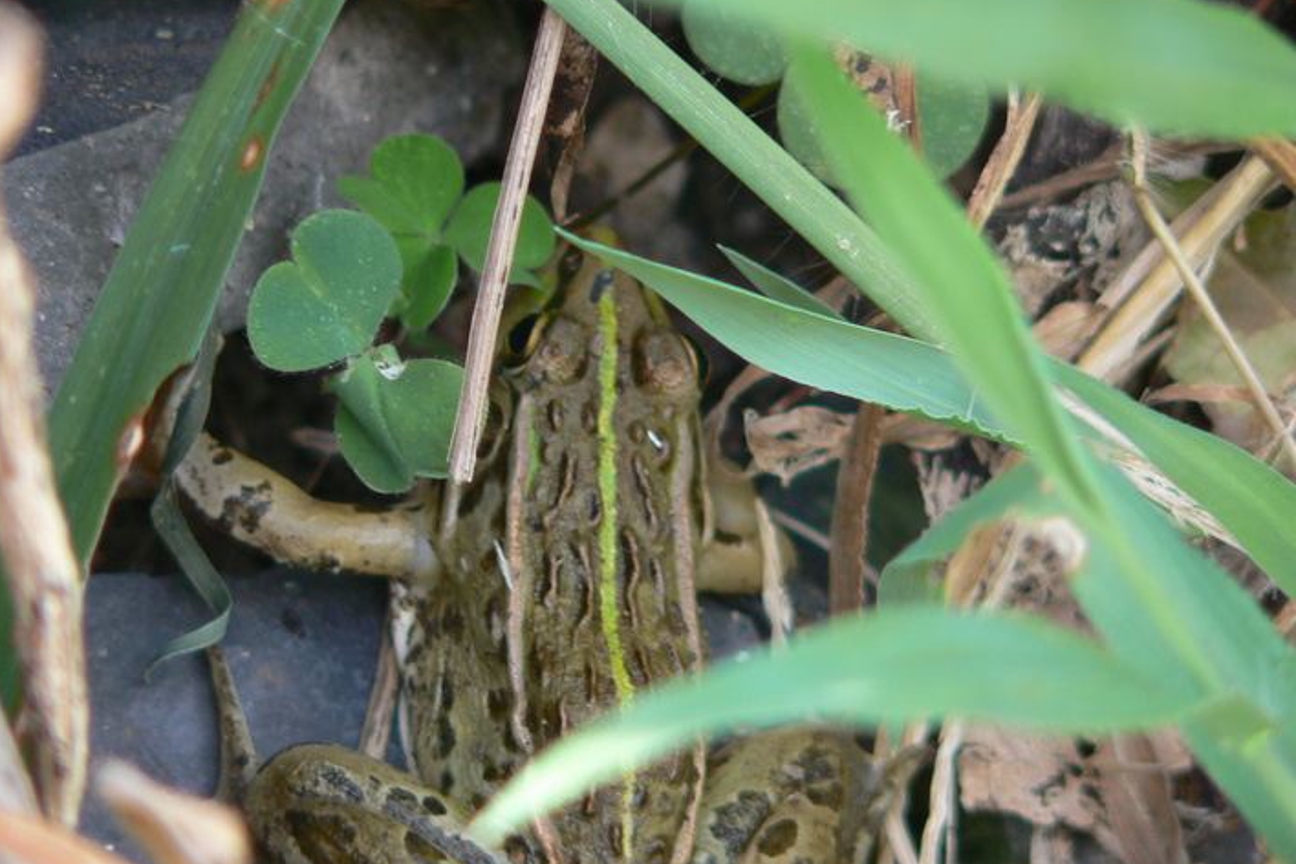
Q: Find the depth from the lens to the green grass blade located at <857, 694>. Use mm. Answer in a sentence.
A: The estimated depth of the green grass blade located at <857, 694> from the camera is 98 mm.
